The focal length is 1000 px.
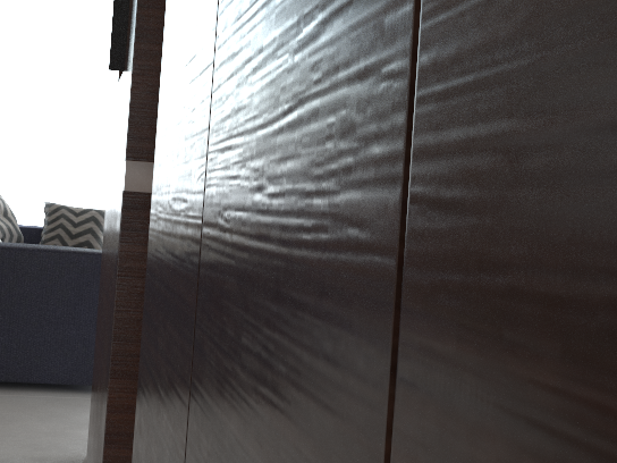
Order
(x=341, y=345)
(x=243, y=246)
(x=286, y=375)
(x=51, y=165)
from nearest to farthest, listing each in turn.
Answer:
(x=341, y=345)
(x=286, y=375)
(x=243, y=246)
(x=51, y=165)

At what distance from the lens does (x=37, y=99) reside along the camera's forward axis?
663 centimetres

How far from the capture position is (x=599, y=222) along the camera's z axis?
227mm

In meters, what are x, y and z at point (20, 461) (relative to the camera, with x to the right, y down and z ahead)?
(-0.74, 0.59, 2.55)

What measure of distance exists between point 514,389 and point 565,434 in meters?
0.03

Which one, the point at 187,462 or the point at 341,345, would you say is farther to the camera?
the point at 187,462

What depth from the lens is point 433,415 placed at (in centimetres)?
31

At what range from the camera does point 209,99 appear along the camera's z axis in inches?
33.4

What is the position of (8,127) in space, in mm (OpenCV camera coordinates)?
(-2024, -699, 6615)

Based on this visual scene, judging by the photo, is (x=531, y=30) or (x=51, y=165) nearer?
(x=531, y=30)

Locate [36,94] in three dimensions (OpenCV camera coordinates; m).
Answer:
(-1.83, -0.92, 6.61)

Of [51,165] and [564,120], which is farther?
[51,165]

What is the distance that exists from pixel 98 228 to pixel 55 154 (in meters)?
0.97

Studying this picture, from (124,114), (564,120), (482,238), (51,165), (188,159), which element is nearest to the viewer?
(564,120)

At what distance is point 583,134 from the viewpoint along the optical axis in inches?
9.3

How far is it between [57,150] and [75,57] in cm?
65

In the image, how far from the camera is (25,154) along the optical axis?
661cm

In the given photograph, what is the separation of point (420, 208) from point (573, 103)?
4.0 inches

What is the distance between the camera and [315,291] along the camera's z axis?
46 cm

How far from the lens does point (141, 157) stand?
77.2 inches

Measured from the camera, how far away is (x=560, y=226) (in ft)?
0.80

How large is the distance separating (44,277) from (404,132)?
3.26 meters

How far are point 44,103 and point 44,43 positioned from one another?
0.41 metres
